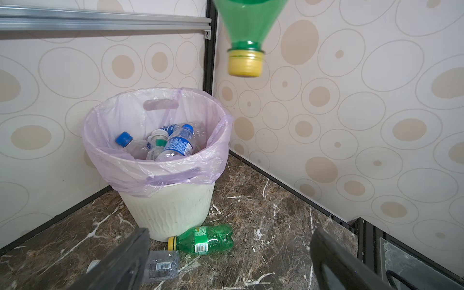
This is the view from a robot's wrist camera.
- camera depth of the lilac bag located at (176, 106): 0.451 metres
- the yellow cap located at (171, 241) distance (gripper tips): 0.373 metres
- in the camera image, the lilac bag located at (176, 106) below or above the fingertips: above
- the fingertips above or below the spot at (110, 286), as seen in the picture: above
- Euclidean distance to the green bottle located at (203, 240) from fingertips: 0.347 metres
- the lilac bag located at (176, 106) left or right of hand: left
